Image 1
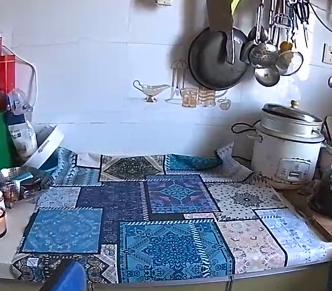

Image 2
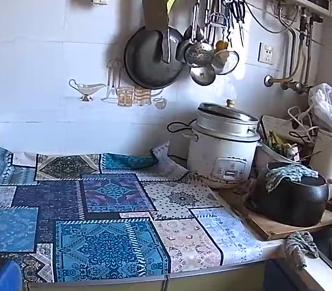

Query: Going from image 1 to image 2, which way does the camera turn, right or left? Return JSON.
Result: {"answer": "right"}
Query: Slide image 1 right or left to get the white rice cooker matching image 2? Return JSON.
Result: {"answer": "left"}
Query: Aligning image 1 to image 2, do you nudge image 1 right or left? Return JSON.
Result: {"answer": "left"}
